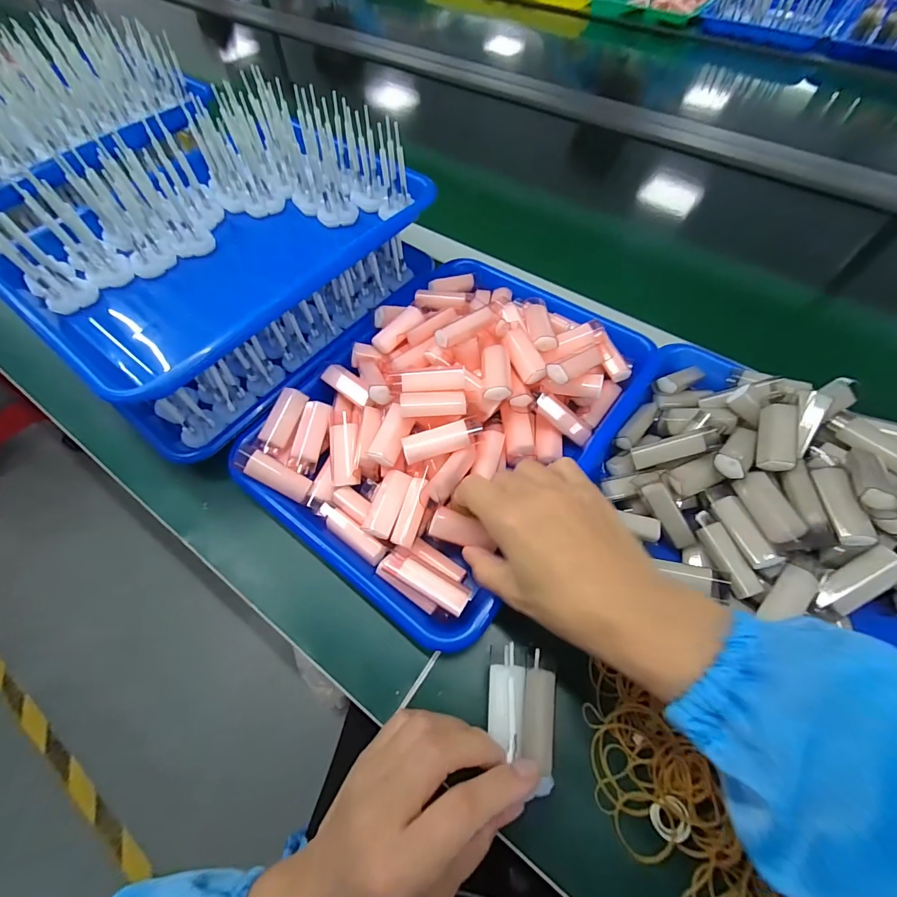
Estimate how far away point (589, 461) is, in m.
0.316
